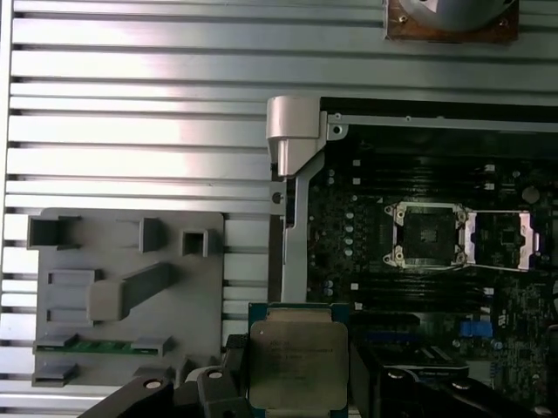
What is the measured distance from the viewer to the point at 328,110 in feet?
0.802

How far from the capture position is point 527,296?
0.389m

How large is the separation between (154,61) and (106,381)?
0.388 meters

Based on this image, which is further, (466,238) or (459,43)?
(459,43)

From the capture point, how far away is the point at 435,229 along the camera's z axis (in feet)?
1.274

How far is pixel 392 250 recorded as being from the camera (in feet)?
1.274

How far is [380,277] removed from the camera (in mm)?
389

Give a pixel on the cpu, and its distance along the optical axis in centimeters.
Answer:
(296, 353), 14.9 centimeters

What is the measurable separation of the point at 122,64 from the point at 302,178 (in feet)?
0.999

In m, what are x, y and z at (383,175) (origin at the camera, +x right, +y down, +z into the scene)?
(0.119, -0.042, 0.390)

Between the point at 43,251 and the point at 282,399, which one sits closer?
the point at 282,399

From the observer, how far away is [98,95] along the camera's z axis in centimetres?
41.8

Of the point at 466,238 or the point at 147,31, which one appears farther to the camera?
the point at 147,31

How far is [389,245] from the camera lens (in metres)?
0.389

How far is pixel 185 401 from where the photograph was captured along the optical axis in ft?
0.342

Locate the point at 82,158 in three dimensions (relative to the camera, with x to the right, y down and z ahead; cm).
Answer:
(-23.6, -6.6, 41.6)

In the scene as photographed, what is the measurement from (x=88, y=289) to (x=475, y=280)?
15.34 inches

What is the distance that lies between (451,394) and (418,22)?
430 mm

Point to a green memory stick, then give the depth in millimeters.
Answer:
[97,347], 386 millimeters
